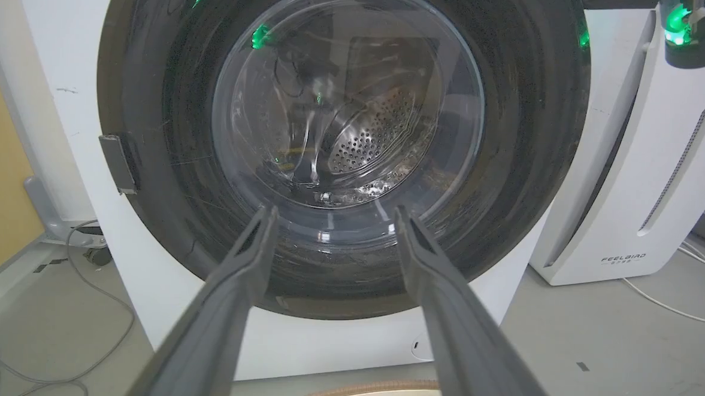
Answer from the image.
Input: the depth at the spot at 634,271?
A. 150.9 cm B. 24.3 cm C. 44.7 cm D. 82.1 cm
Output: D
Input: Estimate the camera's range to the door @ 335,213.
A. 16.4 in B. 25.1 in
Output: A
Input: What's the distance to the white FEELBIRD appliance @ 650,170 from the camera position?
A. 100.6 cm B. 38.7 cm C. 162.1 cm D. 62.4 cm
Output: D
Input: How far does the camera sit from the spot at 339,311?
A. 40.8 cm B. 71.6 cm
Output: A
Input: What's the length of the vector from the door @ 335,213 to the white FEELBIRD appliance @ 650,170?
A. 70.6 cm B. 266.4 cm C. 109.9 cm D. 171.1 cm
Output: A
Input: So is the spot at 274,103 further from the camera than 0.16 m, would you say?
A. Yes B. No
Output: A
